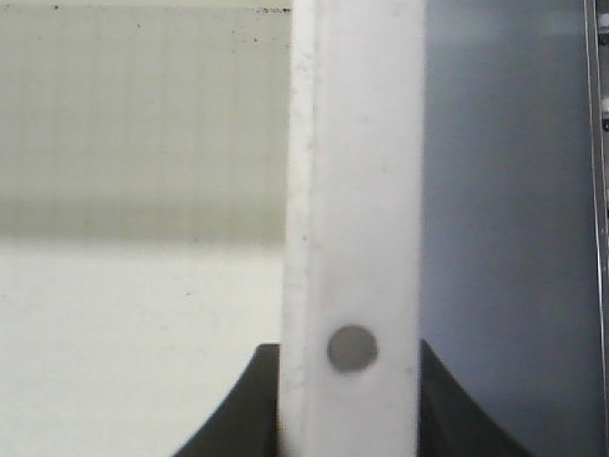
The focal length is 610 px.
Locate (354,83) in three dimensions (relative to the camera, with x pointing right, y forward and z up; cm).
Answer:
(0.6, 7.7, 1.8)

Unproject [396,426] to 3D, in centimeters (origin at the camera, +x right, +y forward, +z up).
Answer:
(1.2, 7.9, -2.6)

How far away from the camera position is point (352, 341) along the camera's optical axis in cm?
7.4

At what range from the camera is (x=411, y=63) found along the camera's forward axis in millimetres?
77

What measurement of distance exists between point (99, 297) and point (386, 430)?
25.1 cm

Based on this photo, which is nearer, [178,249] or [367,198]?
[367,198]

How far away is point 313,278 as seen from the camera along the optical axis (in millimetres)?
74

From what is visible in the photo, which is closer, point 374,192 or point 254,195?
point 374,192

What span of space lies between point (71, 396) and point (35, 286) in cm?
5.7

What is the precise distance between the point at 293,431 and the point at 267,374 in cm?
1.9

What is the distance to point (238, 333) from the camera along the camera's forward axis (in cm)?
29.1

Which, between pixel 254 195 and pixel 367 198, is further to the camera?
pixel 254 195

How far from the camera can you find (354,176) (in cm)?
7.6

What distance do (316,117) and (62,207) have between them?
26.6 centimetres

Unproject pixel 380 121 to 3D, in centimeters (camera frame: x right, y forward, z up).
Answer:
(1.0, 7.7, 1.3)

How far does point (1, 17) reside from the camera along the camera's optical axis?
322 millimetres

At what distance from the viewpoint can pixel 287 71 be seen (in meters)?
0.301

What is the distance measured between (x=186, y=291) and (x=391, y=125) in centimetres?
23.5

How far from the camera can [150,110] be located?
1.018ft

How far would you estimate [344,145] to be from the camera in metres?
0.077
